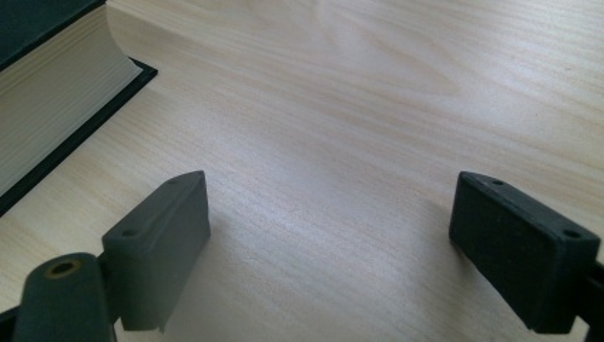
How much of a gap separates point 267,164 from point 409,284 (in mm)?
62

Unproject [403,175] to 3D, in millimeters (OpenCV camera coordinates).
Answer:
(37, 2, 112)

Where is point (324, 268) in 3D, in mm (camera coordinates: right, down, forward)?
(7, 31, 97)

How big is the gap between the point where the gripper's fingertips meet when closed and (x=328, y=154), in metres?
0.013

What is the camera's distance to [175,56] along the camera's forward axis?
143mm

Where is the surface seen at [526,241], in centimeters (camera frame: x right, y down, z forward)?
(4.6, 1.5, 6.3)

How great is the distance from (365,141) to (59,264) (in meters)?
0.098

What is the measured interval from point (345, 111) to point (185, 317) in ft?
0.302

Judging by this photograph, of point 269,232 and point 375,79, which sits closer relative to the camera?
point 269,232

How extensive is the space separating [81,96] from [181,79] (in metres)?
0.038

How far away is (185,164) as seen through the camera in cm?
11.5

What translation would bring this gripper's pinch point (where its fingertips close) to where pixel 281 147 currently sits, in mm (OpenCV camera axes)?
(-17, -15, 6)

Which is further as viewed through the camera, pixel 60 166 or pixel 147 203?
pixel 60 166

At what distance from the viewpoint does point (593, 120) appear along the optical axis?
0.123 m

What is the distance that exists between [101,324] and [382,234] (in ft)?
0.262

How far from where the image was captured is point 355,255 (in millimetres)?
99

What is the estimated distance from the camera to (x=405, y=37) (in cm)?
14.8

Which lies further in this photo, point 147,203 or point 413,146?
point 413,146

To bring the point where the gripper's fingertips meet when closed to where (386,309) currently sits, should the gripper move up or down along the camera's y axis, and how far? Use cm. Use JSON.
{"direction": "down", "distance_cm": 3.5}

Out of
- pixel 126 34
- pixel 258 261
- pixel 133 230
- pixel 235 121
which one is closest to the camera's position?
pixel 133 230

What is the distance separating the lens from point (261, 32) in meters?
0.151

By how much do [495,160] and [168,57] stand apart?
14.5 cm

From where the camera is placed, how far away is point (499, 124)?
123 mm

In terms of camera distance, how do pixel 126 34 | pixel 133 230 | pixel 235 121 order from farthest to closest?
pixel 126 34
pixel 235 121
pixel 133 230

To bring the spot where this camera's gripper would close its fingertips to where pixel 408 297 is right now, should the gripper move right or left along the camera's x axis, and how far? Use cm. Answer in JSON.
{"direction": "right", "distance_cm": 2.3}

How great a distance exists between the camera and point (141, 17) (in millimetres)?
157

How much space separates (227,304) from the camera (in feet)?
0.303
